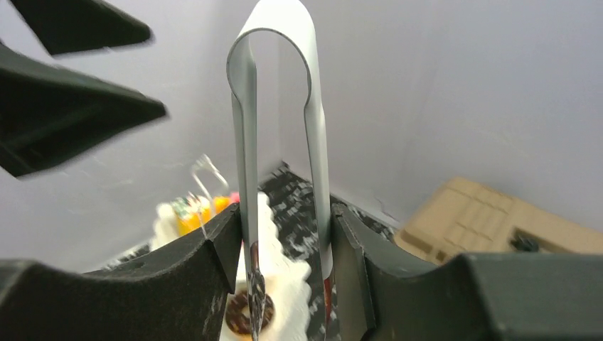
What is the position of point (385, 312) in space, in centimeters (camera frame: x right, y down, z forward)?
(1.6, 2.7, 5.9)

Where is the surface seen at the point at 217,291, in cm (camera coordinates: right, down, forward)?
(-2.7, 3.8, 9.9)

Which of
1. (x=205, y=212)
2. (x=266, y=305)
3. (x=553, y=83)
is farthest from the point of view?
(x=553, y=83)

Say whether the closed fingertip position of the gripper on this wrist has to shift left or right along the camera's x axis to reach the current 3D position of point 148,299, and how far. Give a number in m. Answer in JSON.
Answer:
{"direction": "left", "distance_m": 0.020}

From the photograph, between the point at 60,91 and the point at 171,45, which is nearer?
the point at 60,91

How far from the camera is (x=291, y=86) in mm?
861

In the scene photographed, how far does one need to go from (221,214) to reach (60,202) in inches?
24.90

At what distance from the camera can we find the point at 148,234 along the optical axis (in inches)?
29.77

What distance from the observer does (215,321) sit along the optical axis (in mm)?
99

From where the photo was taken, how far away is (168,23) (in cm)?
60.1

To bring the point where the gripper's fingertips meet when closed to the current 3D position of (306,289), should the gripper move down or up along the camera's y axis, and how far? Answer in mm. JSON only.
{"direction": "down", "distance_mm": 211}

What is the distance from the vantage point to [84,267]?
669mm

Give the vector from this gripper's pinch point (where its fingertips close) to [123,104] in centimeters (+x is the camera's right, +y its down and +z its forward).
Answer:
(-9.6, -5.8, 2.9)

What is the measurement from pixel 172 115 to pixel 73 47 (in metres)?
0.465

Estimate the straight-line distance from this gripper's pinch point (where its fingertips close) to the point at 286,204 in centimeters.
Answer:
69.3

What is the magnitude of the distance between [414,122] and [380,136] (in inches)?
3.69

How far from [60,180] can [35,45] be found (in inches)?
9.33

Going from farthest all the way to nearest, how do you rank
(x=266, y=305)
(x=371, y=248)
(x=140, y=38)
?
(x=266, y=305), (x=140, y=38), (x=371, y=248)

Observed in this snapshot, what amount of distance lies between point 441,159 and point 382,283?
0.661 metres

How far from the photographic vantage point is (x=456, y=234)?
17.79 inches

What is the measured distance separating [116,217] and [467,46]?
0.792m

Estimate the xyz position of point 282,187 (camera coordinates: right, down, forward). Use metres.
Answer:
(-0.056, 0.039, 0.899)

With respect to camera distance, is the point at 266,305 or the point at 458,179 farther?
the point at 458,179

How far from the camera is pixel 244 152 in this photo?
0.334ft

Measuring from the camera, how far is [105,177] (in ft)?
2.070

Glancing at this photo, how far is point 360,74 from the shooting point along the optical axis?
2.330 feet

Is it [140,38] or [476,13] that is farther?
[476,13]
